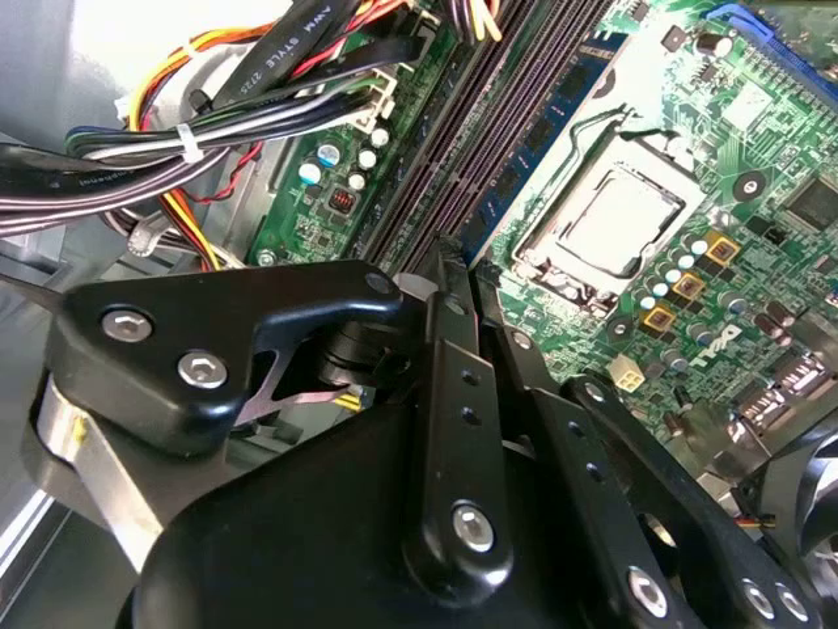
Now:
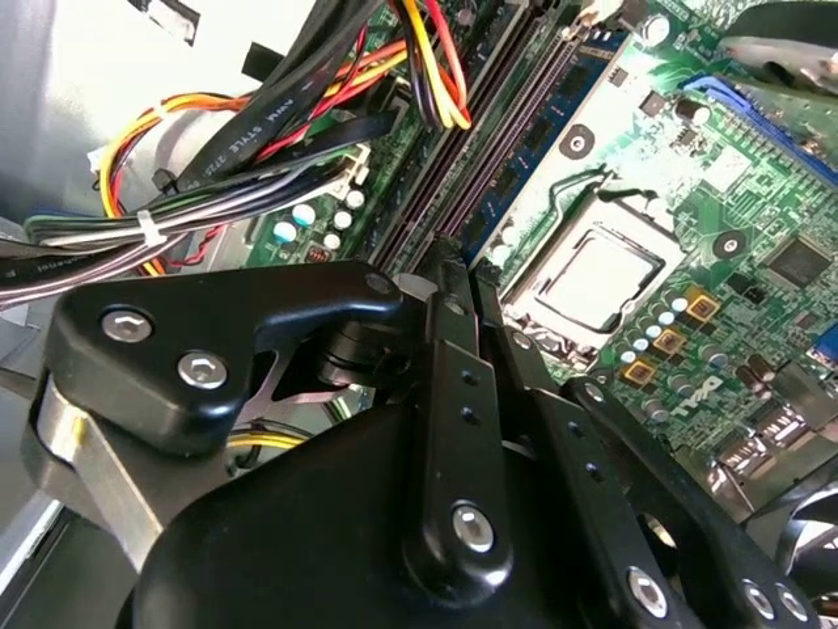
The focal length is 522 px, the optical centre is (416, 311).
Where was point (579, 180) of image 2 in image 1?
[600, 119]
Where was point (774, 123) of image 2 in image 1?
[797, 53]
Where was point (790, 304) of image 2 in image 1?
[809, 249]
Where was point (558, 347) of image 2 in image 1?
[578, 295]
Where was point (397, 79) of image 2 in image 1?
[422, 13]
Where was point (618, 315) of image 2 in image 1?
[638, 259]
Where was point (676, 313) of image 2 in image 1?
[696, 257]
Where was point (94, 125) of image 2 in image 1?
[121, 72]
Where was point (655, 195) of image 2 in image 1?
[675, 135]
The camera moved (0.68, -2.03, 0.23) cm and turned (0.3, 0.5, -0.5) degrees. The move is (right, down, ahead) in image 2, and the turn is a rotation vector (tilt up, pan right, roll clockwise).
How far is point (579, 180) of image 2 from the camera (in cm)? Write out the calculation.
Same point in image 1: (600, 119)
Lens distortion: small
Corrected for the turn = (600, 119) rotated by (-0.3, -0.5, 0.5) degrees = (596, 124)
Shift in y = 124 - 180 = -56 px
Pixels from centre = 124 - 311 = -187 px
Depth = (focal length × move down - pixels from centre × move ahead) / shift = (522 × (-2.03) - (-187) × 0.23) / (-56) = (-1059.66 - (-43.01)) / (-56) = -1016.65 / (-56) = 18.2 cm
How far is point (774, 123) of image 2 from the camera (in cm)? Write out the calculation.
Same point in image 1: (797, 53)
Lens distortion: small
Corrected for the turn = (797, 53) rotated by (-0.3, -0.5, 0.5) degrees = (791, 61)
Shift in y = 61 - 123 = -62 px
Pixels from centre = 61 - 311 = -250 px
Depth = (focal length × move down - pixels from centre × move ahead) / shift = (522 × (-2.03) - (-250) × 0.23) / (-62) = (-1059.66 - (-57.5)) / (-62) = -1002.16 / (-62) = 16.2 cm
